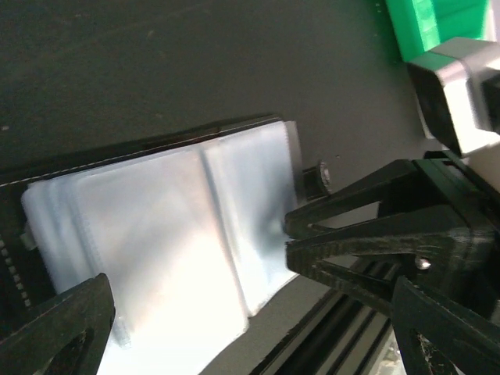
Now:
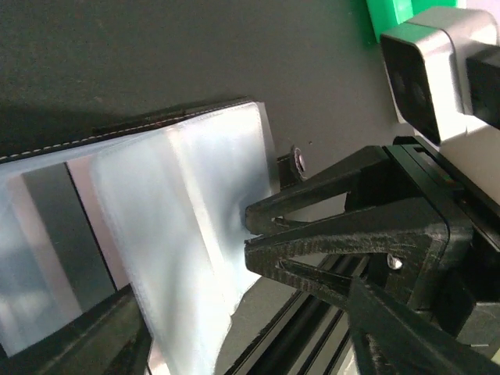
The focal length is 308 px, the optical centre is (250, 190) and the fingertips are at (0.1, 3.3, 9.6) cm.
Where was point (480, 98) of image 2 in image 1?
[497, 116]
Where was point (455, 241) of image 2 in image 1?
[479, 243]
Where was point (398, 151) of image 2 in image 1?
[427, 164]
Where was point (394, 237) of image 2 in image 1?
[421, 239]
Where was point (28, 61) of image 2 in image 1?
[107, 85]
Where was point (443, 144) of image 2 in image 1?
[465, 156]
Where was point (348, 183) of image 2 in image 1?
[378, 193]
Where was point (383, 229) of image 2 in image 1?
[410, 232]
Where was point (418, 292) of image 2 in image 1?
[445, 291]
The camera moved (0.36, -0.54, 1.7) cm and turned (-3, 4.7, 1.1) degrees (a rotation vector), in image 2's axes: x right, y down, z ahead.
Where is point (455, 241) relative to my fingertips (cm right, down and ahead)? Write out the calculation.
In image 1: (479, 243)
Lens distortion: small
With the camera's turn undone = (479, 243) rotated by (3, -4.7, -1.1) degrees = (441, 220)
Disparity in y = 220 − 241 = -21 px
Pixels from centre = 220 − 190 = 30 px
Depth = (focal length × move down − pixels from centre × move ahead) ÷ disparity = (308 × (-0.54) − 30 × 1.7) ÷ (-21) = (-166.32 − 51) ÷ (-21) = -217.32 ÷ (-21) = 10.3 cm
Right of the camera = (x − centre x) × depth ÷ focal length = (455 − 250) × 10.3 ÷ 308 = 6.9 cm
Down from the camera = (y − centre y) × depth ÷ focal length = (241 − 190) × 10.3 ÷ 308 = 1.7 cm
Offset = (right, down, depth) − fingertips = (6.9, 1.7, 10.3) − (0.1, 3.3, 9.6) = (6.8, -1.6, 0.7) cm
Between the fingers? no
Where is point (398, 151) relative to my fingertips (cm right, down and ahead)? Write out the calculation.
In image 1: (427, 164)
Lens distortion: small
With the camera's turn undone = (427, 164) rotated by (3, -4.7, -1.1) degrees = (395, 146)
Disparity in y = 146 − 151 = -5 px, too small to triangulate
Depth by eye ≈ 15.5 cm
Right of the camera = (x − centre x) × depth ÷ focal length = (398 − 250) × 15.5 ÷ 308 = 7.4 cm
Down from the camera = (y − centre y) × depth ÷ focal length = (151 − 190) × 15.5 ÷ 308 = -2.0 cm
Offset = (right, down, depth) − fingertips = (7.4, -2.0, 15.5) − (0.1, 3.3, 9.6) = (7.3, -5.3, 5.9) cm
Between the fingers? no
